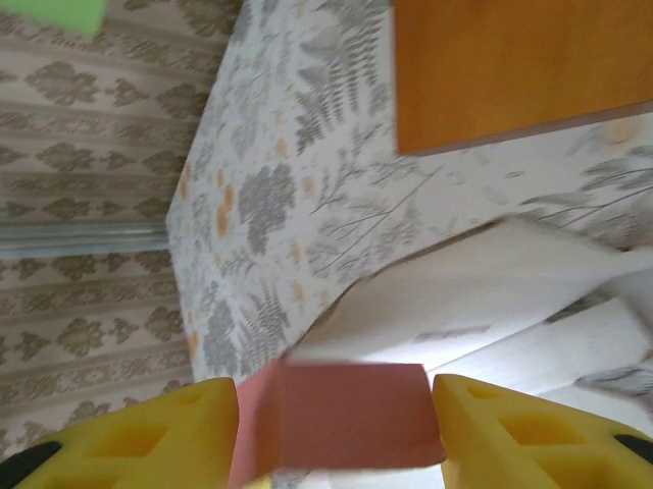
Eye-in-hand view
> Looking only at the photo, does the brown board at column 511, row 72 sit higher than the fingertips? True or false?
true
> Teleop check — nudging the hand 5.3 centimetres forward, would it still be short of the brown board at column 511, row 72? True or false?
true
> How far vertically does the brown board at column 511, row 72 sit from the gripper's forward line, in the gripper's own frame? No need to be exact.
up 7 centimetres
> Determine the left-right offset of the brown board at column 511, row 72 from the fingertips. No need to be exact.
right 7 centimetres
